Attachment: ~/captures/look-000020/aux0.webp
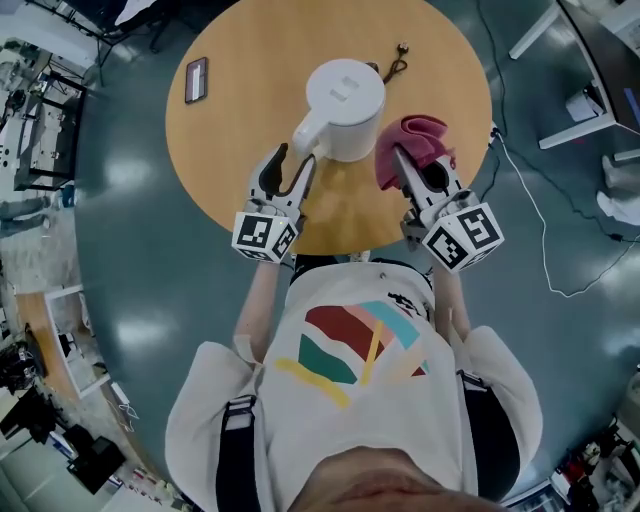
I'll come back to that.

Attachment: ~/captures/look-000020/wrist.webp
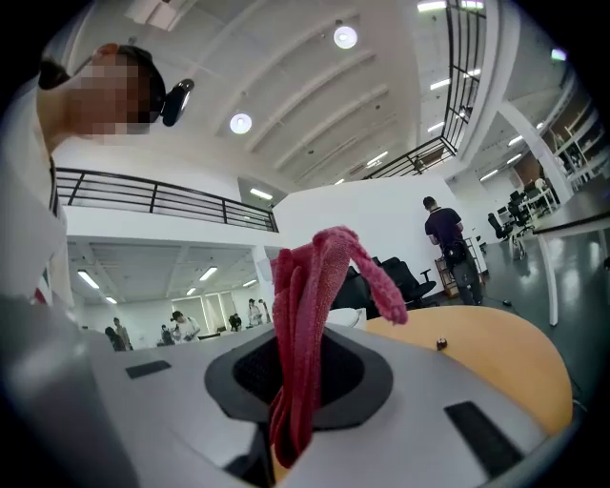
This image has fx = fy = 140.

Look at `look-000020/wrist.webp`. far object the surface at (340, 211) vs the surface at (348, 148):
The surface at (348, 148).
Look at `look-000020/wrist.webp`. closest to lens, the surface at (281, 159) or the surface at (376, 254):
The surface at (376, 254).
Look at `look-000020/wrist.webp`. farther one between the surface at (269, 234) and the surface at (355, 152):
The surface at (355, 152).
